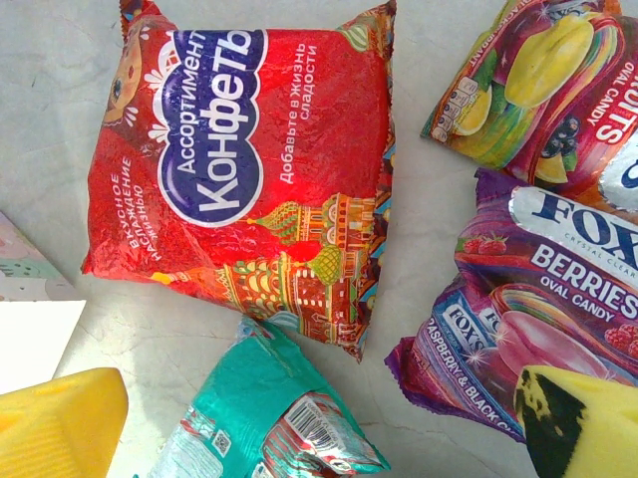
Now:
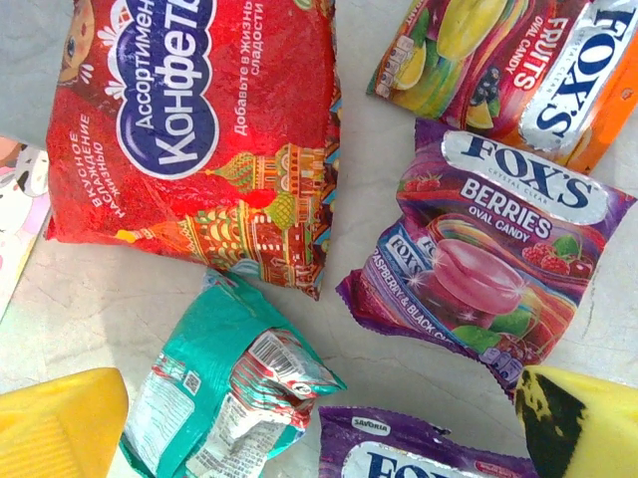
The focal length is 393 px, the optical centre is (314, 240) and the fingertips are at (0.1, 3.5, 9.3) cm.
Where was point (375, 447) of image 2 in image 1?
out of view
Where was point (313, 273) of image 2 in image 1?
[357, 333]
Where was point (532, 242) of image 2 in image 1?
[617, 322]
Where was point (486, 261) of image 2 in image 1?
[562, 342]
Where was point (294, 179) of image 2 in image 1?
[341, 232]
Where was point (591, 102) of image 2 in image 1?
out of view
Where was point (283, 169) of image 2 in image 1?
[329, 221]
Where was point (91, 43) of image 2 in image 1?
[137, 86]
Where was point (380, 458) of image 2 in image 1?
out of view
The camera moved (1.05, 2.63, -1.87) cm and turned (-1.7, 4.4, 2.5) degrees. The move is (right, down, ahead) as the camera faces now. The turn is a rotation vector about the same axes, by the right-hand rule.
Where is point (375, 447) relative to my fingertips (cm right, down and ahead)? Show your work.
Same point in image 1: out of view, so can't triangulate
Estimated depth ≈ 23.3 cm
Right of the camera ≈ 3.7 cm
Down from the camera ≈ 12.4 cm
Offset = (right, down, depth) − fingertips = (3.7, 12.4, 23.3) − (0.1, 3.5, 9.3) = (3.6, 8.9, 14.0) cm
Between the fingers? no
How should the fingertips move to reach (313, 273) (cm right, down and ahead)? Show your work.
Same point in image 1: (357, 333)
Lens distortion: small
With the camera's turn undone = (357, 333) rotated by (1.7, -4.4, -2.5) degrees = (330, 319)
Disparity in y = 319 − 273 = 46 px
Pixels from centre = 319 − 240 = 79 px
Depth = (focal length × move down − pixels from centre × move ahead) ÷ disparity = (393 × 2.63 − 79 × (-1.87)) ÷ 46 = (1033.59 − (-147.73)) ÷ 46 = 1181.32 ÷ 46 = 25.7 cm
Right of the camera = (x − centre x) × depth ÷ focal length = (313 − 314) × 25.7 ÷ 393 = -0.1 cm
Down from the camera = (y − centre y) × depth ÷ focal length = (273 − 240) × 25.7 ÷ 393 = 2.2 cm
Offset = (right, down, depth) − fingertips = (-0.1, 2.2, 25.7) − (0.1, 3.5, 9.3) = (-0.2, -1.3, 16.4) cm
Between the fingers? no
